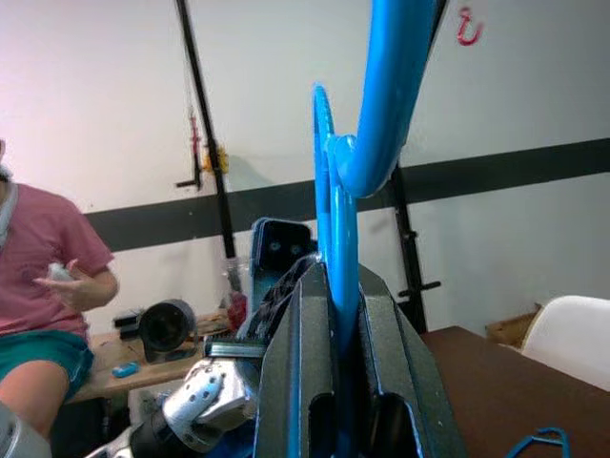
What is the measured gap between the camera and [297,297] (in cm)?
8.4

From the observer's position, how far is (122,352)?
113.7 centimetres

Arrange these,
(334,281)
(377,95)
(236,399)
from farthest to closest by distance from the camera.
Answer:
(236,399) → (334,281) → (377,95)

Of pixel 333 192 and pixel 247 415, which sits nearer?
pixel 333 192

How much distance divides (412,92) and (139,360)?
118.1 centimetres

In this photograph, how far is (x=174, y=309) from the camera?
1.046 meters

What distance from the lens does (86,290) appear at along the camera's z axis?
37.26 inches

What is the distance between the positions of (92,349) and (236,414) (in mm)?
1146

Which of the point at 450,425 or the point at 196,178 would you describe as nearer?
the point at 450,425

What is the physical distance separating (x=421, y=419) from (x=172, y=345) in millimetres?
1087

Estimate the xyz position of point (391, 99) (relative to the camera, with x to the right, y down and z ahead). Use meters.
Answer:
(0.012, -0.018, 0.056)

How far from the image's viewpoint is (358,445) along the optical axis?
7.3cm

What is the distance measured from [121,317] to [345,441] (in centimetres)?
135.8

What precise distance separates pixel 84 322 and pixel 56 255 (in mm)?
212

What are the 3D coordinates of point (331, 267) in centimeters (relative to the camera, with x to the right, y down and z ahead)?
(0.5, 1.0, 8.2)

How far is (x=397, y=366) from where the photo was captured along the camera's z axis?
0.068m

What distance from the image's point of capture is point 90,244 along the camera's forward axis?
3.517 feet

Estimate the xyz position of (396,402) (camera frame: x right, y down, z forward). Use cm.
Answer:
(1.5, 3.0, 6.4)

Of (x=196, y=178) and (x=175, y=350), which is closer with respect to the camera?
(x=175, y=350)

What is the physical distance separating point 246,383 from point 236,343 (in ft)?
0.275

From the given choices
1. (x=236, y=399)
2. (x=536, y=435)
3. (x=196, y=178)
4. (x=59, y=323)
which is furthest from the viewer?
(x=196, y=178)

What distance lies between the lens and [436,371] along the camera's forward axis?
7.0 centimetres

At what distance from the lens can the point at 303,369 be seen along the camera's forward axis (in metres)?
0.067
